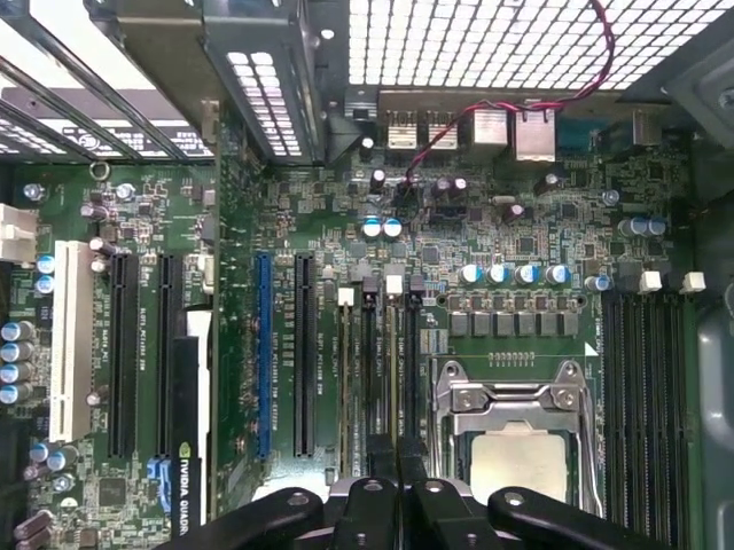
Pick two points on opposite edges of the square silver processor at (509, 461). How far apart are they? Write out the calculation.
Real size ≈ 4.3 cm
Edges: (471, 463), (566, 460)
Size in pixels = sqrt((566 - 471)^2 + (463 - 460)^2) = 95 px
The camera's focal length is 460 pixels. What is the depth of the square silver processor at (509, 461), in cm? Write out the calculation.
Distance from the camera = focal length * real size / size in pixels = 460 * 4.3 / 95 = 20.8 cm
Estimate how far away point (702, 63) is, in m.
0.156
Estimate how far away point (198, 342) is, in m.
0.139
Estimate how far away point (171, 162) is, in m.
0.209
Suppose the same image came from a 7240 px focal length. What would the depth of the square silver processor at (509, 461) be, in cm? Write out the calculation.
Distance from the camera = focal length * real size / size in pixels = 7240 * 4.3 / 95 = 327.7 cm
